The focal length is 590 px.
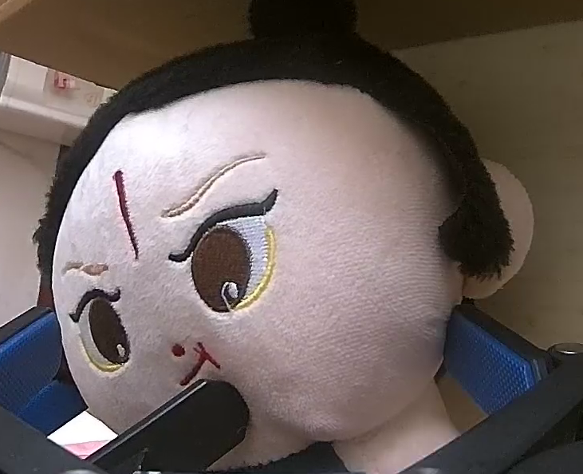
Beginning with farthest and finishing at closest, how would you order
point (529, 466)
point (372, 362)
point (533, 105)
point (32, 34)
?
point (32, 34), point (533, 105), point (372, 362), point (529, 466)

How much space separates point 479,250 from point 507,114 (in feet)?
0.255

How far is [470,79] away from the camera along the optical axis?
0.639 ft

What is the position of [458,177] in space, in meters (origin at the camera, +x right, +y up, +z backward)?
(0.038, 0.013, -0.131)

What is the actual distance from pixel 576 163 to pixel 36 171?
137.9cm

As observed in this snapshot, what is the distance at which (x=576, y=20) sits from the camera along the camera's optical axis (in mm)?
170

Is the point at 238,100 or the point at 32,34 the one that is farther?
the point at 32,34

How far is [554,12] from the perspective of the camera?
17.2 centimetres

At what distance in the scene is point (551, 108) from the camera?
0.172 metres

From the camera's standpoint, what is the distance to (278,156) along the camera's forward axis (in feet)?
0.395

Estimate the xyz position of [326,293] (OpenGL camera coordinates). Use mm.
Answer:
(7, -11, -117)

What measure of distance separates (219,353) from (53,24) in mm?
176

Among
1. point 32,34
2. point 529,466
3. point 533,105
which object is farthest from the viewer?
point 32,34

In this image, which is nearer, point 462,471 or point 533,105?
point 462,471

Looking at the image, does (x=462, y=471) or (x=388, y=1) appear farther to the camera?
(x=388, y=1)

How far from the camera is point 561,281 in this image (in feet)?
0.547

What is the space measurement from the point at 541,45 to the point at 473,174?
75 millimetres

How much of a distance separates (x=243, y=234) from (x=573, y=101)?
115mm

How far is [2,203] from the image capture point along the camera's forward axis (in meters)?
1.295

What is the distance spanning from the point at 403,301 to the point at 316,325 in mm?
18

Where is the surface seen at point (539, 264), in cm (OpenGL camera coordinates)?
(7.6, -1.0, -17.2)

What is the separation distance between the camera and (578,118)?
0.545 ft

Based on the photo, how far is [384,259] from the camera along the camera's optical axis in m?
0.118
